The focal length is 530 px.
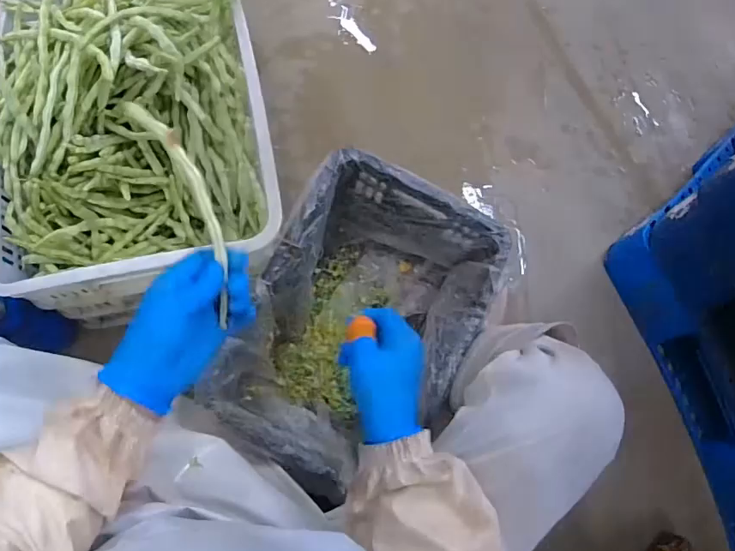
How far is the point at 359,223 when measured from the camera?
2.651 feet

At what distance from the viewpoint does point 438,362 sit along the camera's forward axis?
2.128 ft

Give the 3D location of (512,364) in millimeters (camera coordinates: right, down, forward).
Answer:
(140, 81, 484)

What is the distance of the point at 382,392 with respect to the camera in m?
0.419

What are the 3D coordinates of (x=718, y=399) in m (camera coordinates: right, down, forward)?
(0.602, 0.192, 0.722)

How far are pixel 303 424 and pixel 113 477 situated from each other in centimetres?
38.3

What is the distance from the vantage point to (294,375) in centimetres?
78.7

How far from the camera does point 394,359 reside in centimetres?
43.0

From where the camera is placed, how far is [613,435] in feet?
1.329

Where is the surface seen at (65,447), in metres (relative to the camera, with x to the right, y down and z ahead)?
(-0.200, 0.119, 0.301)

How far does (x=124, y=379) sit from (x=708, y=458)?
95.8 cm

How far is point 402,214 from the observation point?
0.761 m

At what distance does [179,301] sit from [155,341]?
3.7 centimetres

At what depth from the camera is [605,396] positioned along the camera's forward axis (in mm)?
418

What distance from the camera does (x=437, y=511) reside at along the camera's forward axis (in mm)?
377

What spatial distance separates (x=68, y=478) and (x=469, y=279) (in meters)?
0.541
